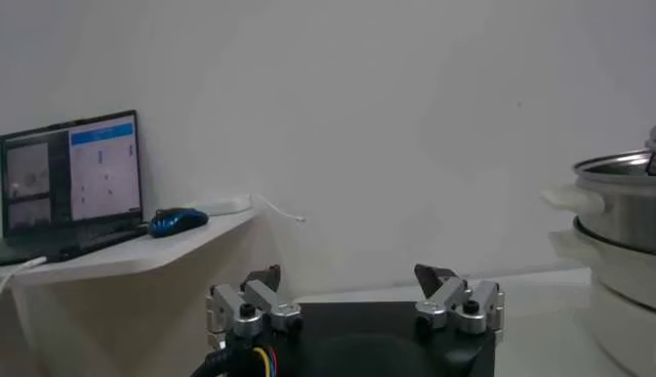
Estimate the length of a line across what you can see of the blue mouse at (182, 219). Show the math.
Physical span ≈ 8.3 cm
Endpoints: (149, 225), (207, 216)
Apparent span = √((207 - 149)² + (225 - 216)²) = 59 px
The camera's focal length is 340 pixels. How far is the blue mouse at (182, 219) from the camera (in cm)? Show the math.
Distance = focal length × physical span / apparent span = 340 × 8.3 / 59 = 47.8 cm
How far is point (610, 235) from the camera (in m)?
0.343
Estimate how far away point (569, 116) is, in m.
0.608
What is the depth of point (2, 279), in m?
0.399
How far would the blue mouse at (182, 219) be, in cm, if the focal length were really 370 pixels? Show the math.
Distance = focal length × physical span / apparent span = 370 × 8.3 / 59 = 52.1 cm
